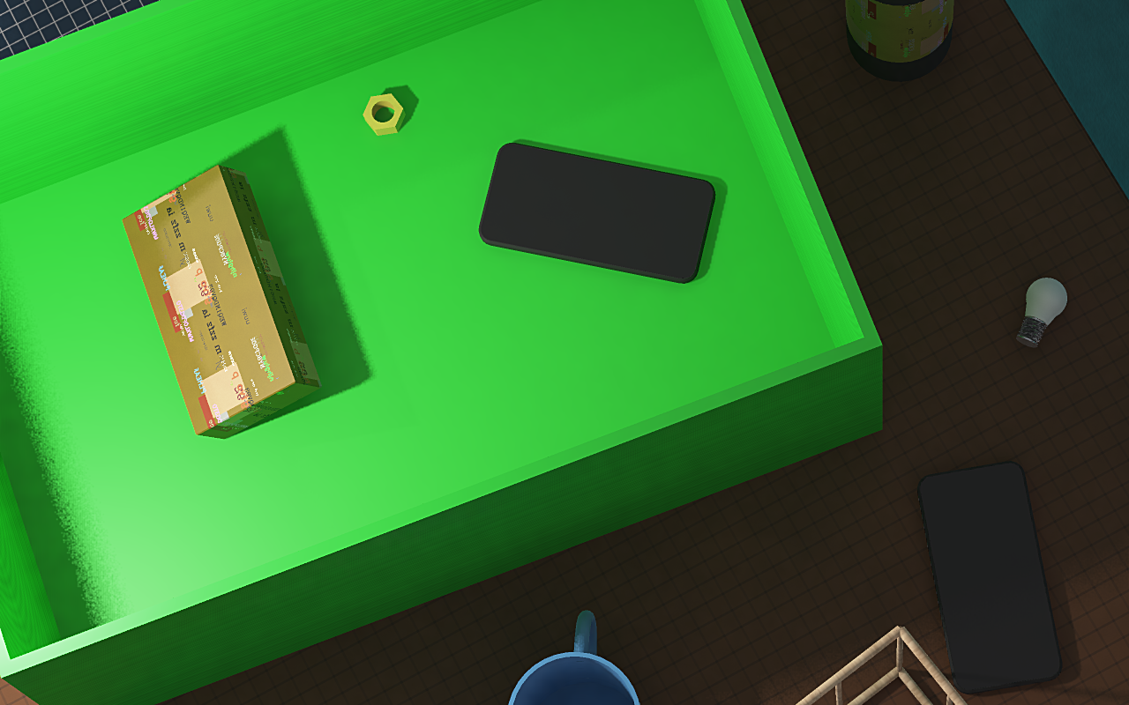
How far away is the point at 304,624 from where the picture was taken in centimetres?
231.8

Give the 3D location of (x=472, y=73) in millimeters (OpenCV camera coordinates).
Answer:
(-67, -203, 2481)

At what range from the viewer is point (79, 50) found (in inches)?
90.17

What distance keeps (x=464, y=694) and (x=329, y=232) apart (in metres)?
0.353

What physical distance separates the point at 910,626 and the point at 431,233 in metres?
0.444

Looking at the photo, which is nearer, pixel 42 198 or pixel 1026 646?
pixel 1026 646

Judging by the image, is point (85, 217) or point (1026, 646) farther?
point (85, 217)

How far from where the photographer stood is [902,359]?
239.8cm

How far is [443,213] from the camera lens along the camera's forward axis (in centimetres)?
245.5

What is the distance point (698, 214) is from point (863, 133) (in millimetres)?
134

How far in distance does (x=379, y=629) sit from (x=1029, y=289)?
513 mm

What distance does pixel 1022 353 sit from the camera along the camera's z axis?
2.392 m

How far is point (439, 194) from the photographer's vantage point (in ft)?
8.067

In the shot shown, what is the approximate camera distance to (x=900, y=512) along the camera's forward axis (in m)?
2.369

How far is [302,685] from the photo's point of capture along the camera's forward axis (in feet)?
7.789

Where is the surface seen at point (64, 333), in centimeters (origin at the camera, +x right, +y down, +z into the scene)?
(-36.0, -1.4, 245.6)

